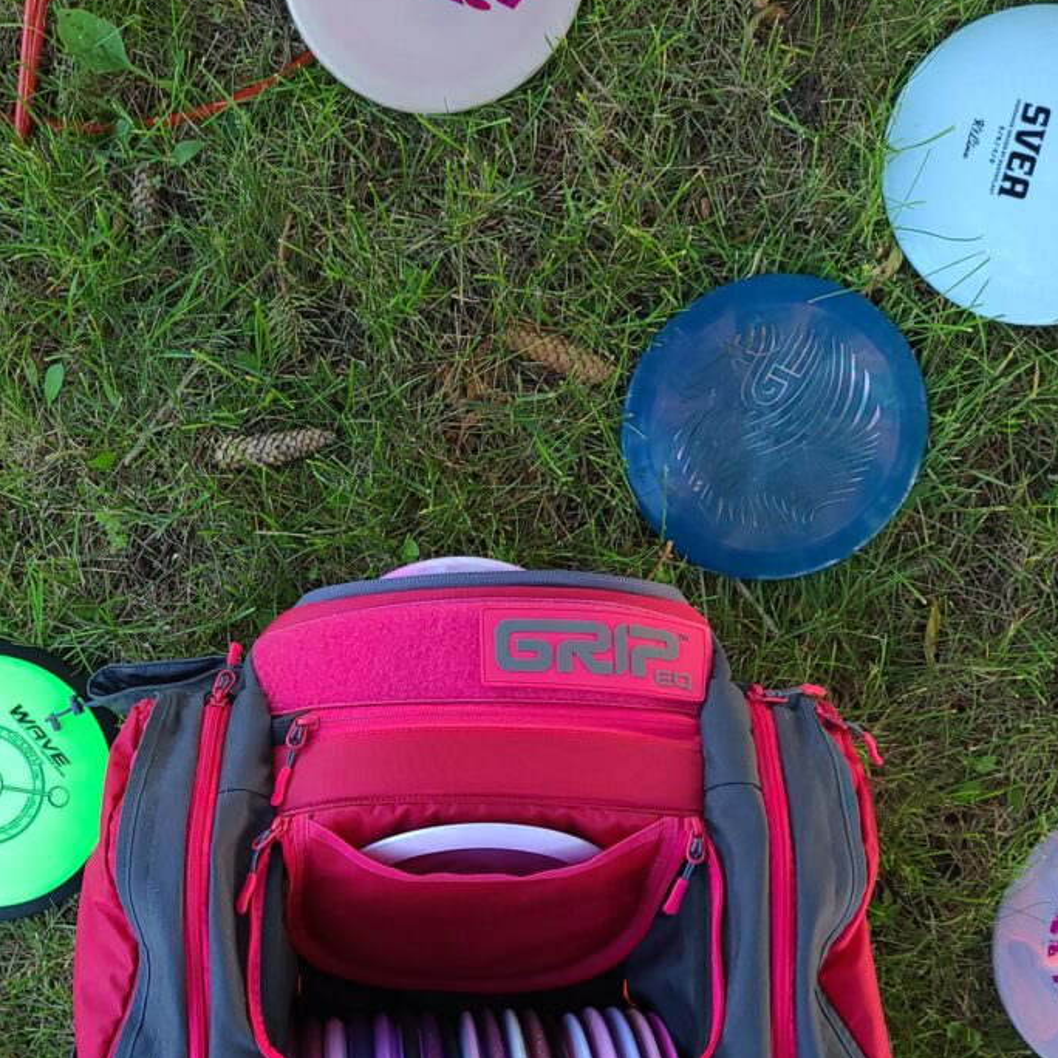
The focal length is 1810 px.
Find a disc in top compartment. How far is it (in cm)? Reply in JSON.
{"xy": [481, 849], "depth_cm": 113.3}
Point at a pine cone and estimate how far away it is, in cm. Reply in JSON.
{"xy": [268, 449], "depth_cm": 137.9}
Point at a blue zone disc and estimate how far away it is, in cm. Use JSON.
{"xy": [775, 429], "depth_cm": 135.0}
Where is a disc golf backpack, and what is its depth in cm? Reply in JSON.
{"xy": [537, 947], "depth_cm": 121.0}
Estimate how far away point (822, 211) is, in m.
1.370
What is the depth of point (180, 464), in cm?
138.9
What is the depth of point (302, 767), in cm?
114.3
